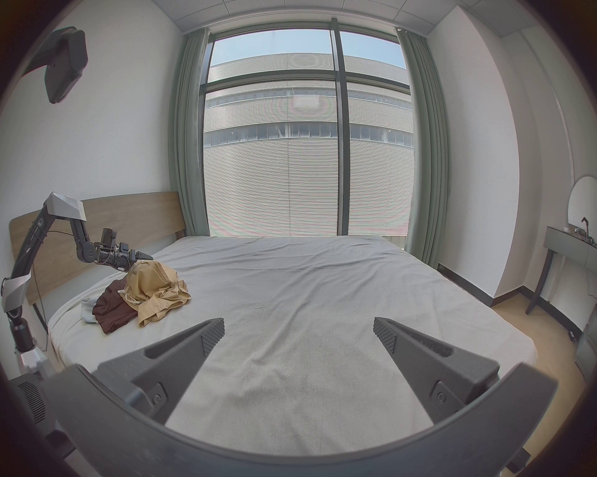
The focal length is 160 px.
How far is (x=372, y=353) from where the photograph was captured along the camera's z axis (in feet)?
1.081

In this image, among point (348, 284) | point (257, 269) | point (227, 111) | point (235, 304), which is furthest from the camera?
point (227, 111)

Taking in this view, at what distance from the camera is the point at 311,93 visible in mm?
1282

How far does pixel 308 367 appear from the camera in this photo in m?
0.316

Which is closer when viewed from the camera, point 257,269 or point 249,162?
point 257,269

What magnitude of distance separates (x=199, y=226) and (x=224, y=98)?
4.551 ft

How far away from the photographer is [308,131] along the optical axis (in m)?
1.389

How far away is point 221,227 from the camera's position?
1.601 meters

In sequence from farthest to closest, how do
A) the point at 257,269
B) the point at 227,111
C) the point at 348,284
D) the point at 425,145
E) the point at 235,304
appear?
the point at 227,111 → the point at 425,145 → the point at 257,269 → the point at 348,284 → the point at 235,304

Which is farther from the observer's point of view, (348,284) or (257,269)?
(257,269)

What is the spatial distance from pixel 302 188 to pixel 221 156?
2.917 ft

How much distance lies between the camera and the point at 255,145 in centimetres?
141.8

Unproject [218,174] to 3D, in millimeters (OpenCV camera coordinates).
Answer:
(-806, -657, 1476)

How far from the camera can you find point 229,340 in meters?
0.393

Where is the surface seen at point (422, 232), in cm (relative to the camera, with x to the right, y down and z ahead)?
(123.8, -6.5, 135.3)

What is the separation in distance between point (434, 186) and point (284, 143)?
151.9 cm

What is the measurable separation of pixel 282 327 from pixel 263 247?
2.588ft

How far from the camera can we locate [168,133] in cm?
117.0

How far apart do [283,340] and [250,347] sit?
0.303ft

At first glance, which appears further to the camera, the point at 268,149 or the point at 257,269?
the point at 268,149

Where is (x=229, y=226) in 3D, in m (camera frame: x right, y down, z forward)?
(-0.712, -0.126, 1.603)

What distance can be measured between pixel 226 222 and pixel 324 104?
5.166 ft

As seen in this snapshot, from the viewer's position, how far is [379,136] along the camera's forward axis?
128.7 cm
